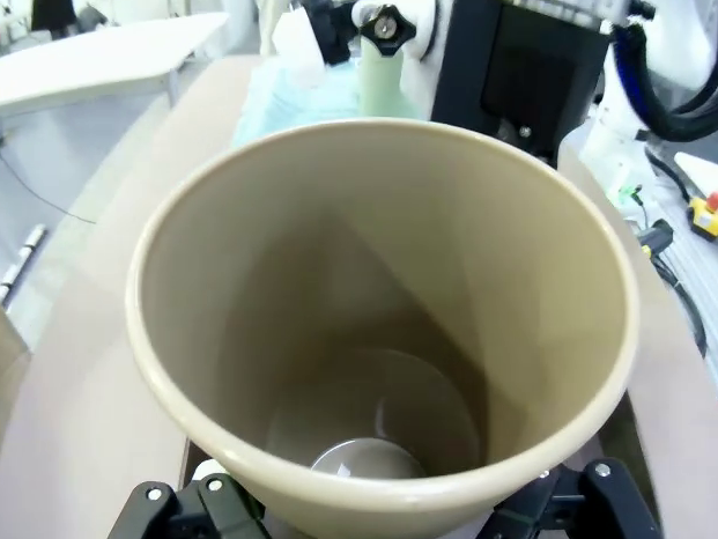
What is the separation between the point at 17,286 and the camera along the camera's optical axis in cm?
138.3

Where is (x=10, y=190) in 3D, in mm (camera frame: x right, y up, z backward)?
(-2001, 472, -1792)

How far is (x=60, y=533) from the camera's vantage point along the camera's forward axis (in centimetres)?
17.0

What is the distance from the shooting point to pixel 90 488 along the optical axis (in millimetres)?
196

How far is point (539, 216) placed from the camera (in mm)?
101

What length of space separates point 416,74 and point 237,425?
0.519ft

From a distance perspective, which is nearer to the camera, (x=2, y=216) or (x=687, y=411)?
(x=687, y=411)

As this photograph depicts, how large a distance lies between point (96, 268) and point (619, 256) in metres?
0.38

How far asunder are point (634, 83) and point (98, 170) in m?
2.46

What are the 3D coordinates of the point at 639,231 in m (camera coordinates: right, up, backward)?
(0.496, 0.069, -0.625)

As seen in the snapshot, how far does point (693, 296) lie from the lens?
58.2cm

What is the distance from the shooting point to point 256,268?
0.383 feet

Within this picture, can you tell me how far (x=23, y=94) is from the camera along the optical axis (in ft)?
2.36

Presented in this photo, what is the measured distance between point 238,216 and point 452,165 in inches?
2.35

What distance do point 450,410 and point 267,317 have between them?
0.08 meters

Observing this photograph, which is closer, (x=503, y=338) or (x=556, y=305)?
(x=556, y=305)

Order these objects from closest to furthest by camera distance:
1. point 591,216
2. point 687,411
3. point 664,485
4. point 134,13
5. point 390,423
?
1. point 591,216
2. point 390,423
3. point 664,485
4. point 687,411
5. point 134,13

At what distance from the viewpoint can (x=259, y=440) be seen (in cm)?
13.2

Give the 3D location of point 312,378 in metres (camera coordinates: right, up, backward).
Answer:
(-0.018, -0.042, -0.158)

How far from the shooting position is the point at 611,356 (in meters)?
0.07

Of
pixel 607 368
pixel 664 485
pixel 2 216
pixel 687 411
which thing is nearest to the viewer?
pixel 607 368

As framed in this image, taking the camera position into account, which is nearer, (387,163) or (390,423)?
(387,163)

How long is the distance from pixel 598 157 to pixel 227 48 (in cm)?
360.0
